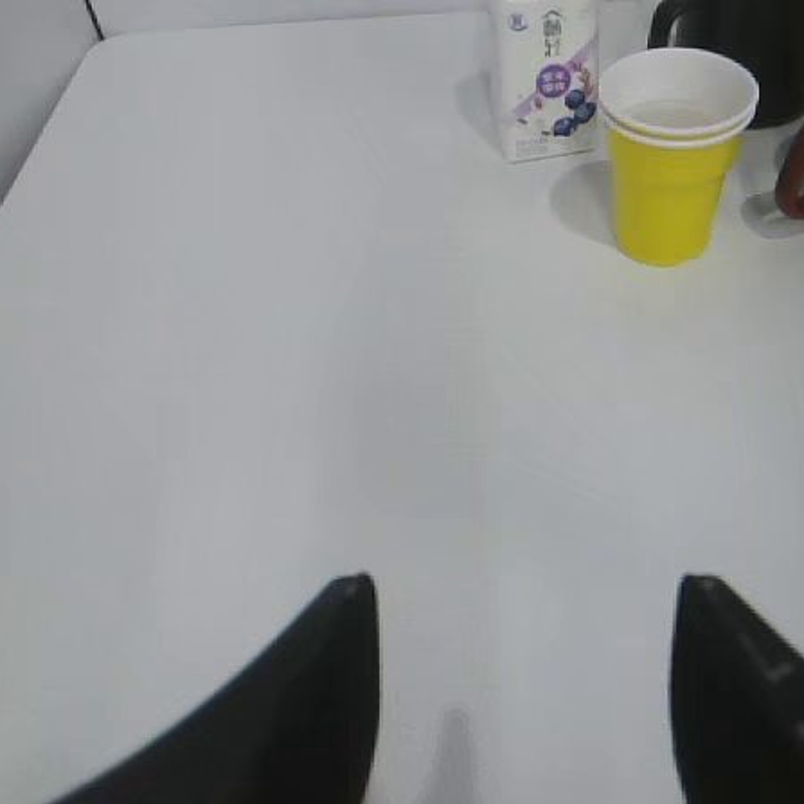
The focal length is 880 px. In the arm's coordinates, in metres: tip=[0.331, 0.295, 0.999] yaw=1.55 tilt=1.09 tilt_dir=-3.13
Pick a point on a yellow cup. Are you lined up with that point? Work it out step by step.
Yellow cup: at (670, 155)
Spot straight below the gripper: below the image
Gap right in the image ≈ 0.062 m
Gap up in the image ≈ 0.283 m
Image right, in the arm's axes = (cos(yaw), sin(yaw)) = (cos(1.55), sin(1.55)) = (0.021, 1.000)
Image up, in the arm's axes = (-sin(yaw), cos(yaw)) = (-1.000, 0.021)
Move = gap right × image right + gap up × image up = 0.062 × (0.021, 1.000) + 0.283 × (-1.000, 0.021) = (-0.282, 0.068) m
Target = tip + move = (0.331, 0.295) + (-0.282, 0.068) = (0.049, 0.363) m
Distance to move = √((-0.282)² + 0.068²) = 0.290 m
Lined up (within 0.02 m)? 0.290 ≥ 0.02, so no
